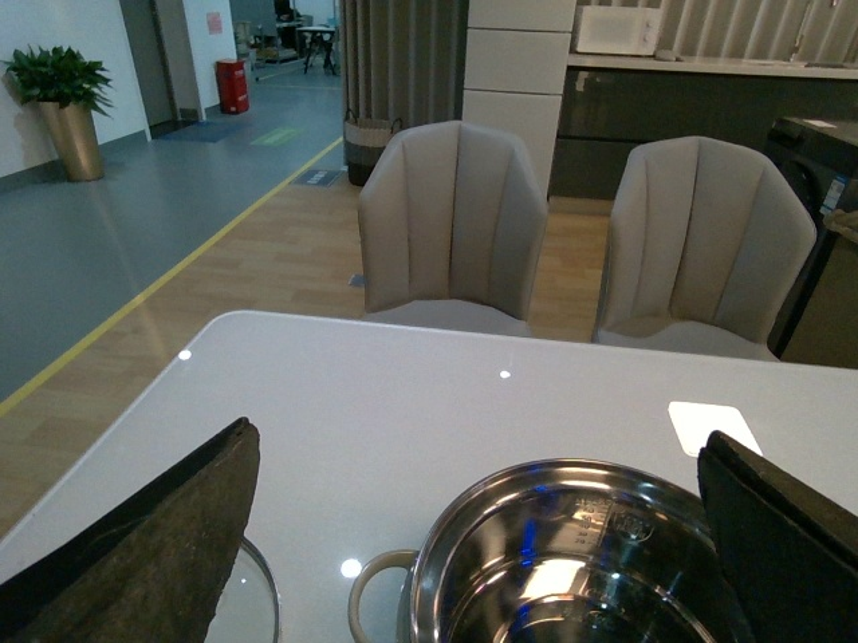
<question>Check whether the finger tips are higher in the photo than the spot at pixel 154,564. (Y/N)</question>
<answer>Y</answer>
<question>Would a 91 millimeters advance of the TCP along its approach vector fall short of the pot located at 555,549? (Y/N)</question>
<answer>Y</answer>
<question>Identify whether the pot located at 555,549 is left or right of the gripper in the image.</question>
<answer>right</answer>
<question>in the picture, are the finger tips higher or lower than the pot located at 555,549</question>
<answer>higher</answer>
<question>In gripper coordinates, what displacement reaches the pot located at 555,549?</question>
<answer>86 millimeters right, then 268 millimeters down, then 180 millimeters forward</answer>
